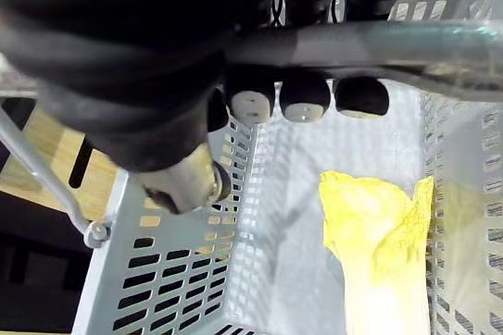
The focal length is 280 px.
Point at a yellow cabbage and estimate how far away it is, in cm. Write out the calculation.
Position in the image: (380, 239)
Endpoints: (334, 254), (424, 257)
Apparent size = √((424 - 334)² + (257 - 254)²) = 90 px
True size ≈ 7.6 cm
Distance = focal length × true size / apparent size = 280 × 7.6 / 90 = 23.6 cm
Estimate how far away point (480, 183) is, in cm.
16.0
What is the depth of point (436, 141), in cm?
24.4
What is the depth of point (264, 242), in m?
0.329
